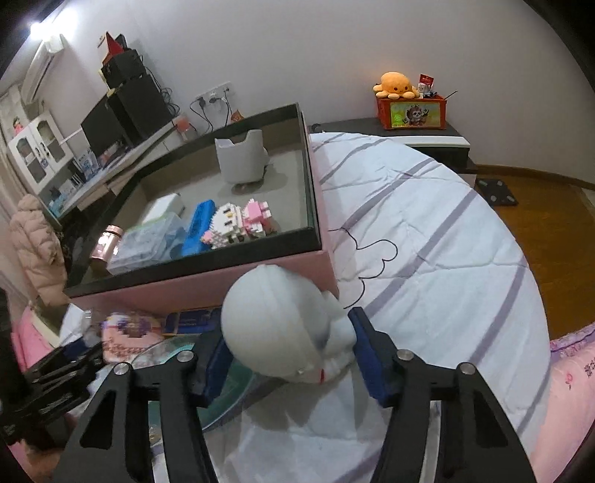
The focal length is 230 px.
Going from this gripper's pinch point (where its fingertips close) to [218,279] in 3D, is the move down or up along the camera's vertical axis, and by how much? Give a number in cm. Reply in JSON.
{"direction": "up", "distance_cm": 2.3}

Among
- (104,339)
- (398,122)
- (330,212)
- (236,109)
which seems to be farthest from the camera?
(236,109)

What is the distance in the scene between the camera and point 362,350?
9.0 cm

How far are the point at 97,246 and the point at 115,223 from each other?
0.206ft

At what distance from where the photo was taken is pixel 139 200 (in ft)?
0.988

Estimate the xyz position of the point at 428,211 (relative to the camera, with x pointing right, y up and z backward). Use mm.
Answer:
(103, 33, -152)

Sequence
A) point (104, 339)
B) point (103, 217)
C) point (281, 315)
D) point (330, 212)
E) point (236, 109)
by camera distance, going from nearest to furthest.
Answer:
1. point (281, 315)
2. point (104, 339)
3. point (330, 212)
4. point (103, 217)
5. point (236, 109)

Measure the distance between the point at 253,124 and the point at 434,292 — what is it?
0.276m

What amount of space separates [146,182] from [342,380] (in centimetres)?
38.4

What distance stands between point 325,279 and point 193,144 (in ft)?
0.918

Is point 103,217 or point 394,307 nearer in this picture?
point 394,307

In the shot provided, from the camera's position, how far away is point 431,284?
120 millimetres

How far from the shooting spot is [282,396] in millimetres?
107

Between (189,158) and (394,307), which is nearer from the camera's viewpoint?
(394,307)

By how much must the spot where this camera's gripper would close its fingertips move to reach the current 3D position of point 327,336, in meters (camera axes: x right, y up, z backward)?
(0.013, 0.003, 0.040)

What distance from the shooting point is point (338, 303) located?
0.107m

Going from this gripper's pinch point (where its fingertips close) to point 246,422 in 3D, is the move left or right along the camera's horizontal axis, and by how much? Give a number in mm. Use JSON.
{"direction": "left", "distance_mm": 27}

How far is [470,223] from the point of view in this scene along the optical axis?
13.4 centimetres

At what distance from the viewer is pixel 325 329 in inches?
3.46

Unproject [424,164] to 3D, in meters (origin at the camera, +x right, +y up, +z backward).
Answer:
(0.130, 0.090, -0.188)

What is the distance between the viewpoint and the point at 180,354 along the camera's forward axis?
0.247 ft

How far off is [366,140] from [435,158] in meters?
0.819

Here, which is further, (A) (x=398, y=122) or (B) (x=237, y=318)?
(A) (x=398, y=122)

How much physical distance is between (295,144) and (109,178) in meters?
1.169

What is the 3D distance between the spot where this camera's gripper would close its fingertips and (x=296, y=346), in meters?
0.052

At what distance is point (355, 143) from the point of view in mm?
239

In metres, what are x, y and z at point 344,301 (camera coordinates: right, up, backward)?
(0.030, -0.028, -0.133)
